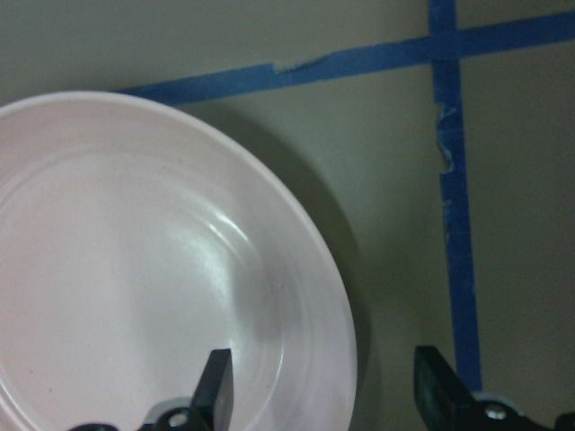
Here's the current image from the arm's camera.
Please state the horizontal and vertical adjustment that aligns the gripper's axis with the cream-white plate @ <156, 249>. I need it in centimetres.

left 7.1 cm / up 4.1 cm

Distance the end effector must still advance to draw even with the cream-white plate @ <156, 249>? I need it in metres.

0.027 m

